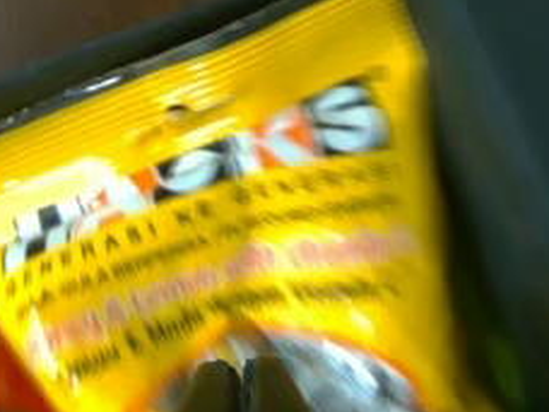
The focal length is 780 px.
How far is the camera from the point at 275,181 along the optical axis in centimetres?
16.8

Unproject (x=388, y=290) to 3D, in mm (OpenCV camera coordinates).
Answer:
(23, 17, 166)

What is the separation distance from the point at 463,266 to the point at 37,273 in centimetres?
9.5

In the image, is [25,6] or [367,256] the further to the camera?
[25,6]

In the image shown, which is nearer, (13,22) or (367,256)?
(367,256)

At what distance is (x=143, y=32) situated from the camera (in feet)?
0.528

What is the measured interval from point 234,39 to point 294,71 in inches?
0.59

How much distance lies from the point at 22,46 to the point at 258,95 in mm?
109

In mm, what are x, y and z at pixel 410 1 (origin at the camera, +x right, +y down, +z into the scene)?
(29, -44, 167)

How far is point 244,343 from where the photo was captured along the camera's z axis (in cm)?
16.8

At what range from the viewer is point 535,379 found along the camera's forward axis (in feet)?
0.566

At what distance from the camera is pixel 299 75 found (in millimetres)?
170

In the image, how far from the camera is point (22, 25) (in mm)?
243

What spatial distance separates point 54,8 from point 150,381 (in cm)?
13.4

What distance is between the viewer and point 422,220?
170mm

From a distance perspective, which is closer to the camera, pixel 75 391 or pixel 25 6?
pixel 75 391

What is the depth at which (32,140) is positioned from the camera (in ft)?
0.569

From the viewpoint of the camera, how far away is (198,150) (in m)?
0.171

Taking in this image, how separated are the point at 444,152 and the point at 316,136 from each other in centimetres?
2.8

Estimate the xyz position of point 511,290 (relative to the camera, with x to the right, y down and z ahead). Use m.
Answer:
(0.049, 0.017, 0.168)

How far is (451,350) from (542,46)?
0.066 meters
